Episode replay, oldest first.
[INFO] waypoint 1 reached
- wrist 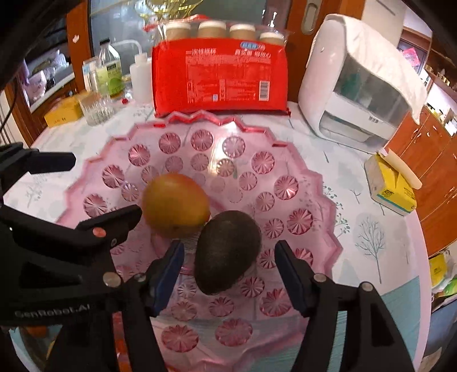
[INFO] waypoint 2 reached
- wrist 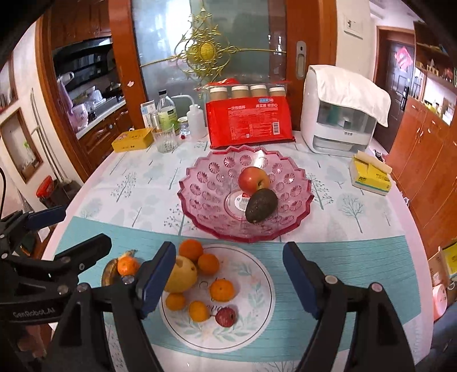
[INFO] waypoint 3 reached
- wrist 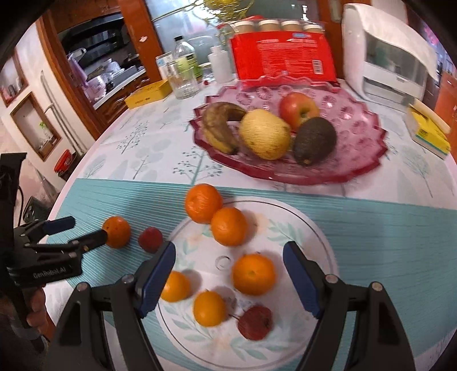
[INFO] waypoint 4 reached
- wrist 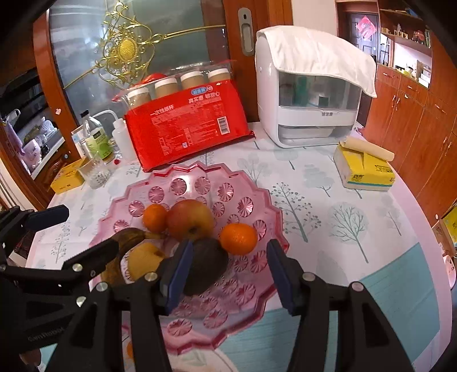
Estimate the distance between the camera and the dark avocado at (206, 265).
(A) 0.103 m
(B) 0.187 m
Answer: (B)
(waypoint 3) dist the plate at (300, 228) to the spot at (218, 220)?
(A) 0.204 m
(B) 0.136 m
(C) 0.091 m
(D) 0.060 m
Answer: (C)
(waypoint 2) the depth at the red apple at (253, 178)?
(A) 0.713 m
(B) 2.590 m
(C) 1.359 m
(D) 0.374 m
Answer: (D)
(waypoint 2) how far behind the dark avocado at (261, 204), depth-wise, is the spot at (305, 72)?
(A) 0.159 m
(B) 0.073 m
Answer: (A)
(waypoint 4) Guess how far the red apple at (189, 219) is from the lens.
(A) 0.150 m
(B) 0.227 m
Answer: (B)
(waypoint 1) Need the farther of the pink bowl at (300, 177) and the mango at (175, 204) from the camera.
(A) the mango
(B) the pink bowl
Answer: (B)
